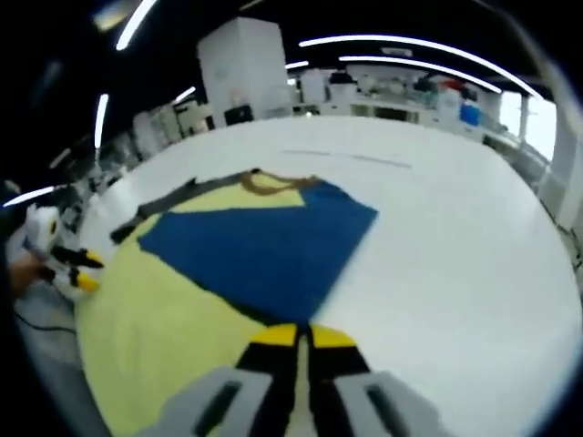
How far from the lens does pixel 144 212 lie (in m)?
0.305

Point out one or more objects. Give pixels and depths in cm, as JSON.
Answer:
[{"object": "blue sleeve", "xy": [264, 246], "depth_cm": 18.0}]

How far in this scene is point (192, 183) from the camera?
0.365 m

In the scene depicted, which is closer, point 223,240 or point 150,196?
point 223,240

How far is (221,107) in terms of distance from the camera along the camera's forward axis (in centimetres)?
251.1

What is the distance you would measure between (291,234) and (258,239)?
0.034 meters

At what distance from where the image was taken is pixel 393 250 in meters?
0.162

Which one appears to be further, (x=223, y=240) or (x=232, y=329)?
(x=223, y=240)

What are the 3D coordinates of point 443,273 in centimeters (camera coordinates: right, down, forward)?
(12.7, 3.5, 13.2)

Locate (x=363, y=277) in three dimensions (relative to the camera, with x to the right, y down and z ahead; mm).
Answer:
(53, 35, 148)

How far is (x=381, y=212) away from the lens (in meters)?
0.208

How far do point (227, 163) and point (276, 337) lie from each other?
0.450m

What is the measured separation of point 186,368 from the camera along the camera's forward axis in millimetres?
96

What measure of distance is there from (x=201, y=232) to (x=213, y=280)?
0.080m

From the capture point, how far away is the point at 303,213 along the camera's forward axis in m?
0.214

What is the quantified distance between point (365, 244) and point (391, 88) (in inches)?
187.05

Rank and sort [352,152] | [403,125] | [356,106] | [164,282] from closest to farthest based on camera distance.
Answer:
[164,282] < [352,152] < [403,125] < [356,106]

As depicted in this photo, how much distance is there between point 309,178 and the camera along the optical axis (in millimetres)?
285
